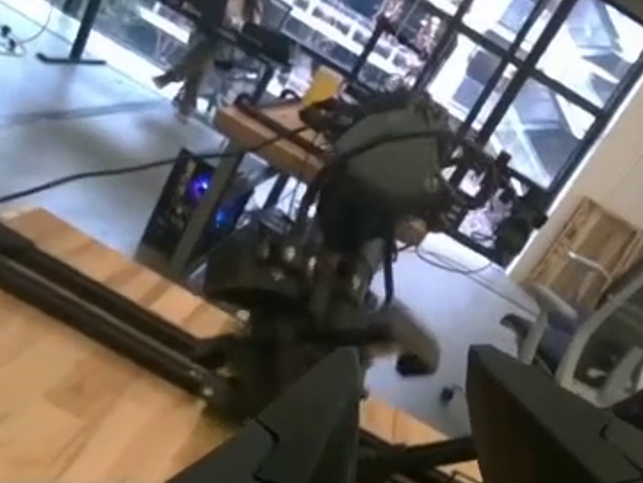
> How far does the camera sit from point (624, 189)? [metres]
4.14
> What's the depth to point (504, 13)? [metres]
3.99
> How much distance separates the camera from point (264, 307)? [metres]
0.37
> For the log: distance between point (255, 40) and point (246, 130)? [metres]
2.51
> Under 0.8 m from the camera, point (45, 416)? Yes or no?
yes
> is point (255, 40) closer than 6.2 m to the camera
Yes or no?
yes
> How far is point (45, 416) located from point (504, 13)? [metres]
4.17
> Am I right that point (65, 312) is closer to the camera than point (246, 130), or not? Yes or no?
yes
